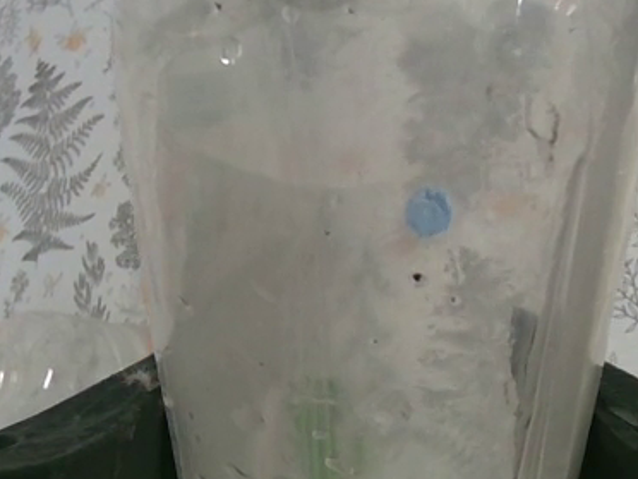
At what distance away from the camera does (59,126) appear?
512mm

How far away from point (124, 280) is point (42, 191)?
0.108 metres

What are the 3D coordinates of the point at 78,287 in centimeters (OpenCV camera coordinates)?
(-16.4, 3.3, 47.5)

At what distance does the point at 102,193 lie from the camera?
0.480m

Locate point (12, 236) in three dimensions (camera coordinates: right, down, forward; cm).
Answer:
(-22.4, -0.3, 51.3)

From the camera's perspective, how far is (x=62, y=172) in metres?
0.502

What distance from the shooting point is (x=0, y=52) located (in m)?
0.556

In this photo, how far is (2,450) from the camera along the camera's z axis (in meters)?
0.075

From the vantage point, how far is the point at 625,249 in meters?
0.312

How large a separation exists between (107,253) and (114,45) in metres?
0.152

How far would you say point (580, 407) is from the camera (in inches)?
3.65

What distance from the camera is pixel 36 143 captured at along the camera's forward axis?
0.519 m

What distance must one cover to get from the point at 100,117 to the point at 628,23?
0.355 metres

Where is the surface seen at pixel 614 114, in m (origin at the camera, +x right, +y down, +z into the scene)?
(0.150, -0.064, 0.328)

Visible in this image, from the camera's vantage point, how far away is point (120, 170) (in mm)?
476
